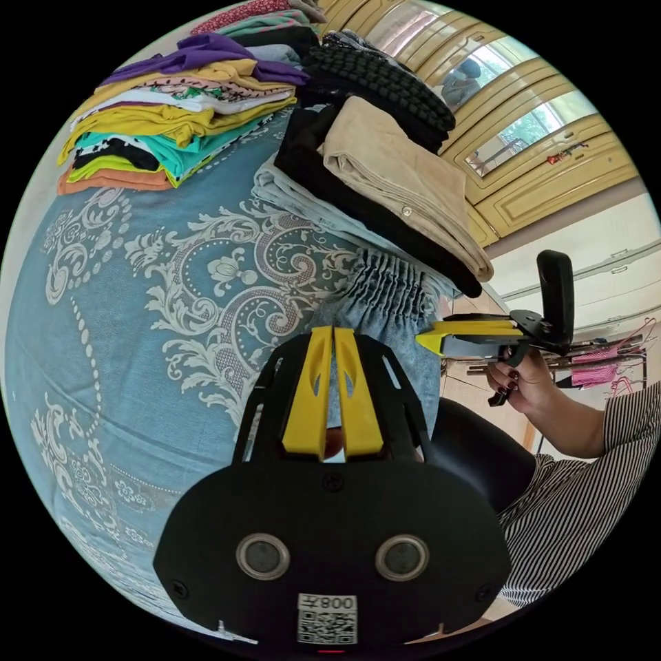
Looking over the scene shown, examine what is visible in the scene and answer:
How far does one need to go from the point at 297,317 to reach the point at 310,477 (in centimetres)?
19.3

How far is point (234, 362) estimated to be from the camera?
195mm

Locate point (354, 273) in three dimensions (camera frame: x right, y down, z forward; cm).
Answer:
(2.8, -8.4, 24.5)

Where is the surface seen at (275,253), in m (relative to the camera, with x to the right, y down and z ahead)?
(-0.074, -0.107, 0.225)

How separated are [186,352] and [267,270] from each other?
13.4 cm

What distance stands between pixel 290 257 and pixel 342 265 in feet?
0.234

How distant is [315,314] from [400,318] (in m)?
0.108

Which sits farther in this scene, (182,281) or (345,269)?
(345,269)

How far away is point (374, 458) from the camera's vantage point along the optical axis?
0.202 feet

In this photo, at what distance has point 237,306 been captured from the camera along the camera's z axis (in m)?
0.202

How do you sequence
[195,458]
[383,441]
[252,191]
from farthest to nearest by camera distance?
1. [252,191]
2. [195,458]
3. [383,441]

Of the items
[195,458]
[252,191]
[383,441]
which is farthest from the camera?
[252,191]

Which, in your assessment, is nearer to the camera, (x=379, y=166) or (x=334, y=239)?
(x=379, y=166)

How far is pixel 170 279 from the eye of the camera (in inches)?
6.89

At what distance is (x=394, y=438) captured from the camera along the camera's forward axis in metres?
0.064

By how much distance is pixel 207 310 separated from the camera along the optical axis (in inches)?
7.47

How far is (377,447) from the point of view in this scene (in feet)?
0.204

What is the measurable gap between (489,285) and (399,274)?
1.782 m

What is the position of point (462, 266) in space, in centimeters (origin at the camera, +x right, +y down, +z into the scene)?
(20.1, -11.1, 25.2)

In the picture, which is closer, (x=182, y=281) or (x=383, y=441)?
(x=383, y=441)

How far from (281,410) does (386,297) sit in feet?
0.669

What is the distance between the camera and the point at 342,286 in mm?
248

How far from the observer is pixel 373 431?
67 millimetres
